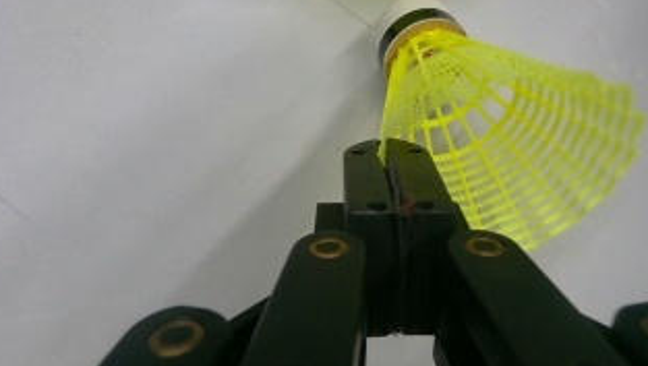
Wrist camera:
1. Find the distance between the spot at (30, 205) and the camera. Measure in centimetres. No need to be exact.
around 14 centimetres
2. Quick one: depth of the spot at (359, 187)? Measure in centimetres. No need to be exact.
around 10 centimetres
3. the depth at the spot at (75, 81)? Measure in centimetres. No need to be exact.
around 15 centimetres
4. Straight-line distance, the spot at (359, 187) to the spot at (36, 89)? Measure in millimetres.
around 119 millimetres
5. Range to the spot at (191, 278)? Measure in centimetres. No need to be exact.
around 14 centimetres
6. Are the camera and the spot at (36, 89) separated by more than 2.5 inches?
yes
